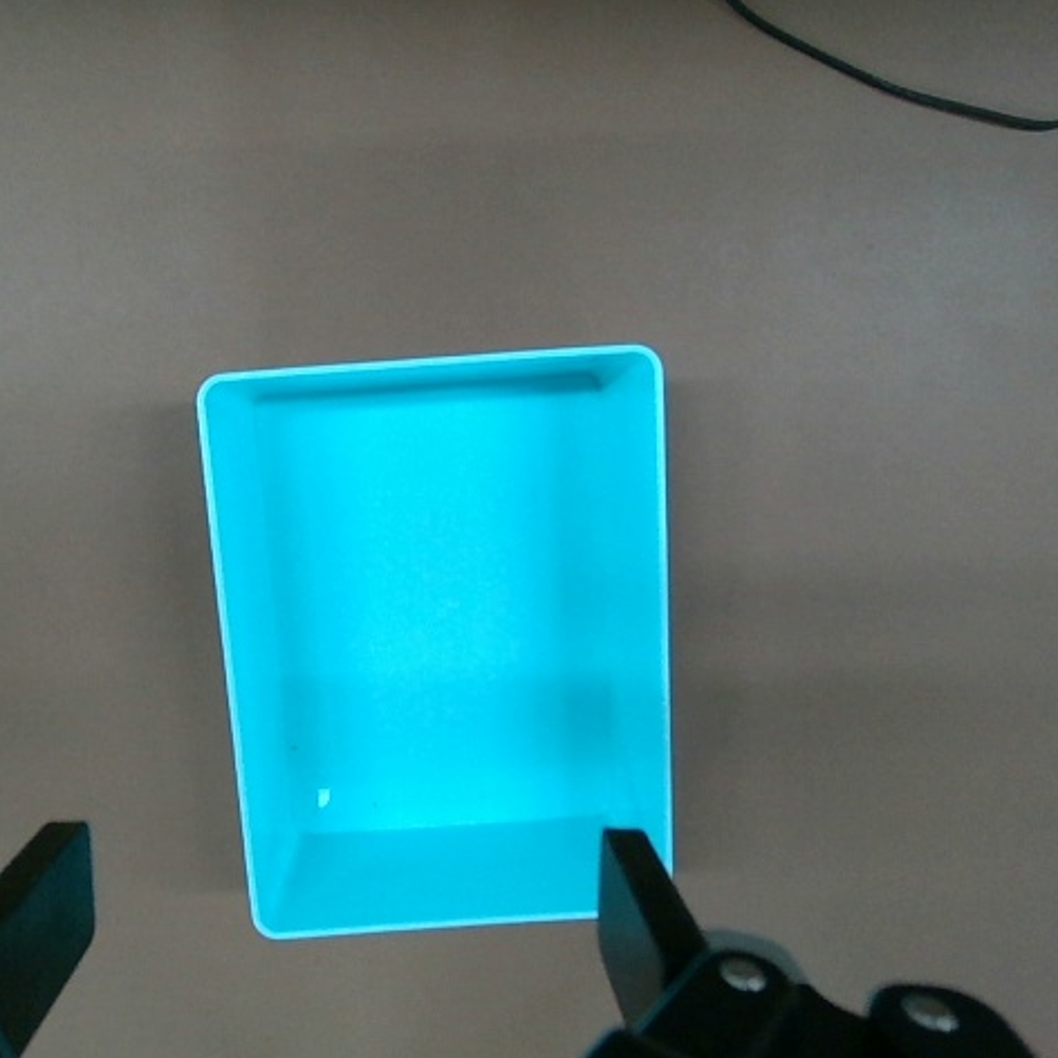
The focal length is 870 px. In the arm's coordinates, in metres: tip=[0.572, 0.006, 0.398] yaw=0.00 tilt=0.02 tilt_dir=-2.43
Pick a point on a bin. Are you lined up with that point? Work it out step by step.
Bin: at (429, 366)
Where the gripper would land: (396, 544)
Offset right in the image: about 0.021 m
Offset up in the image: about 0.108 m
Image right, in the arm's axes = (cos(yaw), sin(yaw)) = (cos(0.00), sin(0.00)) = (1.000, 0.000)
Image up, in the arm's axes = (-sin(yaw), cos(yaw)) = (0.000, 1.000)
Move = offset right * image right + offset up * image up = 0.021 * (1.000, 0.000) + 0.108 * (0.000, 1.000) = (0.021, 0.108) m
Target = tip + move = (0.572, 0.006) + (0.021, 0.108) = (0.593, 0.114) m
Length of the move = sqrt(0.021^2 + 0.108^2) = 0.110 m
Lined up (within 0.02 m)? 0.110 >= 0.02, so no
